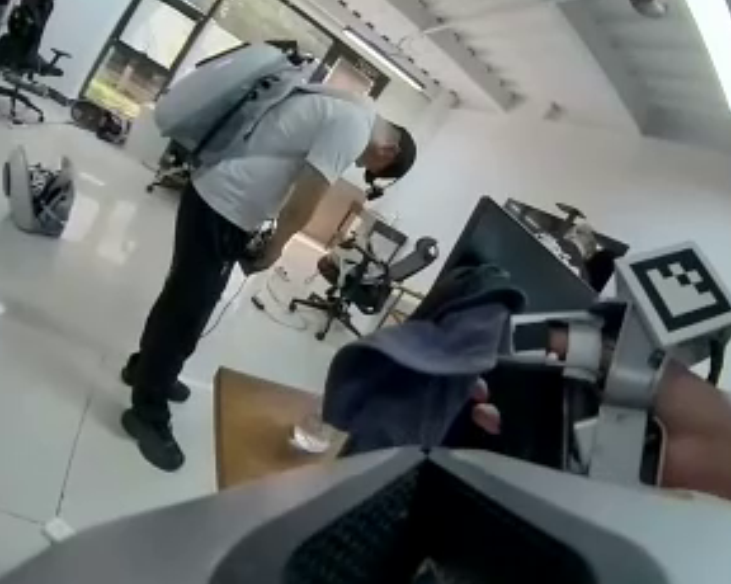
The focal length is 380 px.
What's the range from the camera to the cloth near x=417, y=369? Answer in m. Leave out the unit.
0.21
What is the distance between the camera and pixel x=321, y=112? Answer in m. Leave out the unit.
0.96
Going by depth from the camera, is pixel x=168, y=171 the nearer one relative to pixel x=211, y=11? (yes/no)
Yes
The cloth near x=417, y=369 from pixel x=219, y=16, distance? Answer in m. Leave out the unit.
5.61
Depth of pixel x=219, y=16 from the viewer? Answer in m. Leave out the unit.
4.11
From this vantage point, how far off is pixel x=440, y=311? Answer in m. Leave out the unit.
0.25
